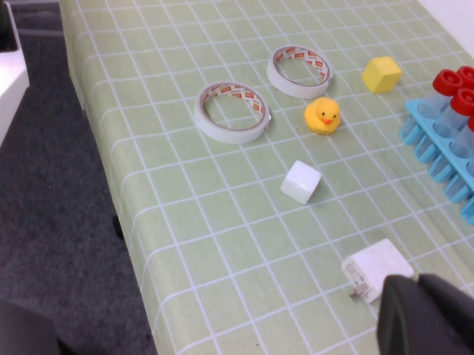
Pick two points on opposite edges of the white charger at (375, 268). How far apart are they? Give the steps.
Actual size ≈ 6.1 cm
Endpoints: (352, 284), (400, 253)
Size in pixels = √((400 − 352)² + (284 − 253)²) = 57 px
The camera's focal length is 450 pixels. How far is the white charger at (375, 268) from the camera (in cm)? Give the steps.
Distance = focal length × actual size ÷ size in pixels = 450 × 6.1 ÷ 57 = 48.2 cm
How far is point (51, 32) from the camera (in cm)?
175.6
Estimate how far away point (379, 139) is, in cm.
59.9
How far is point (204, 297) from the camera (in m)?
0.426
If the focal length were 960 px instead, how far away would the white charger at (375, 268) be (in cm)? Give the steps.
Distance = focal length × actual size ÷ size in pixels = 960 × 6.1 ÷ 57 = 102.7 cm
